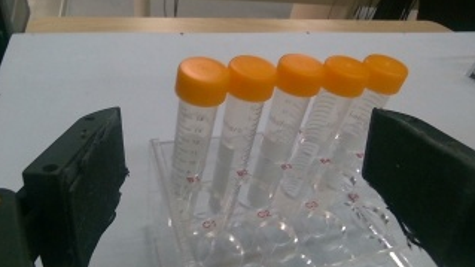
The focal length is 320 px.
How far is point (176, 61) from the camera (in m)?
0.375
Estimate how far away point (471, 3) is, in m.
1.193
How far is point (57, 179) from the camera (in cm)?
6.2
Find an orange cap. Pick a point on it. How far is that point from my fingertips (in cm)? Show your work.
Where the fingertips would meet: pixel (239, 127), depth ≈ 11.2 cm
Orange cap: pixel (201, 87), depth ≈ 12.7 cm
Forward = object depth − fingertip depth = 12.7 − 11.2 = 1.5 cm
Right of the fingertips ≈ -1.3 cm
Down from the fingertips ≈ -1.6 cm
Total distance = √(forward² + right² + down²) = √(1.5² + (-1.3)² + (-1.6)²) = 2.5 cm
